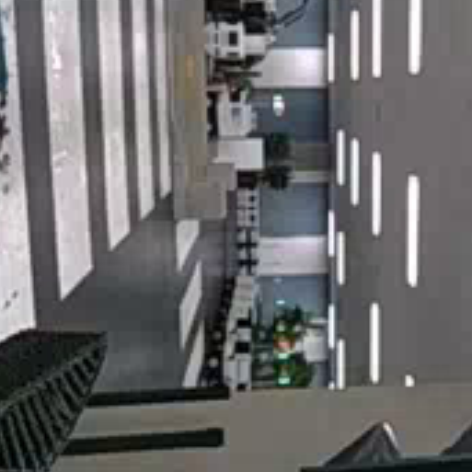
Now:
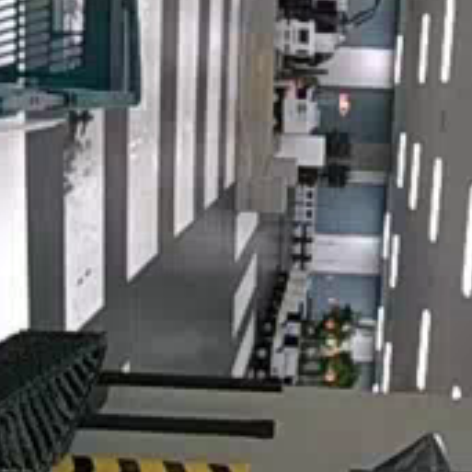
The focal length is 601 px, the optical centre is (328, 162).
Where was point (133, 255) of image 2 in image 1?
[65, 272]
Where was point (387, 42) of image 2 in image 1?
[319, 41]
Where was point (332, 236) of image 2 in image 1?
[277, 238]
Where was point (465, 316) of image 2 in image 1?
[411, 304]
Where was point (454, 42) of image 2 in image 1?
[382, 37]
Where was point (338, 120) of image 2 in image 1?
[274, 121]
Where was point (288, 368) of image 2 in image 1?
[241, 375]
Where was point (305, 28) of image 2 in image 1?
[234, 31]
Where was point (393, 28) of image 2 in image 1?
[323, 27]
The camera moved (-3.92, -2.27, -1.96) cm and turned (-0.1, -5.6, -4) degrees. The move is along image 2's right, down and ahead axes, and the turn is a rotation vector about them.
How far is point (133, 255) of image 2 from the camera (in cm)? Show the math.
Same point in image 1: (65, 272)
Lens distortion: small
With the camera's turn undone = (65, 272) rotated by (0.1, 5.6, 4) degrees = (126, 251)
Parallax in x = 126 - 133 = -7 px, too small to triangulate
Depth by eye ~ 330.5 cm
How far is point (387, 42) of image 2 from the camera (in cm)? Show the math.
Same point in image 1: (319, 41)
Lens distortion: small
With the camera's turn undone = (319, 41) rotated by (0.1, 5.6, 4) degrees = (386, 41)
Parallax in x = 386 - 387 = -1 px, too small to triangulate
Depth by eye ~ 1221.9 cm
